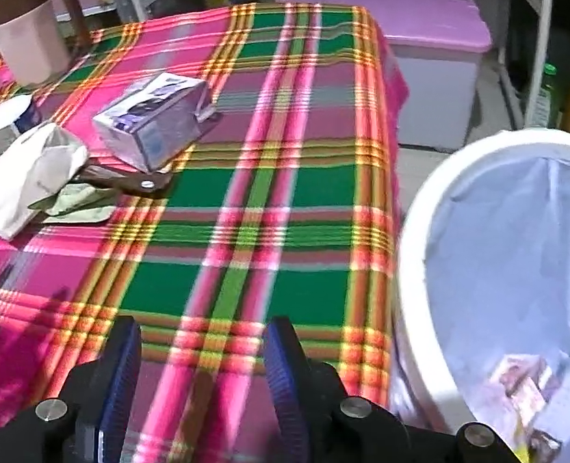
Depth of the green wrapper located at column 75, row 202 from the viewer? 24.5 cm.
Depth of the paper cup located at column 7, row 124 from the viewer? 24.2 cm.
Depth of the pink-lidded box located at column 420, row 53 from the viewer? 81.2 cm.
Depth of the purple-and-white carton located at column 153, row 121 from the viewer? 25.4 cm.
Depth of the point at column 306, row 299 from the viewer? 19.5 cm.
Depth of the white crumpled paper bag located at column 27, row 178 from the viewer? 22.7 cm.
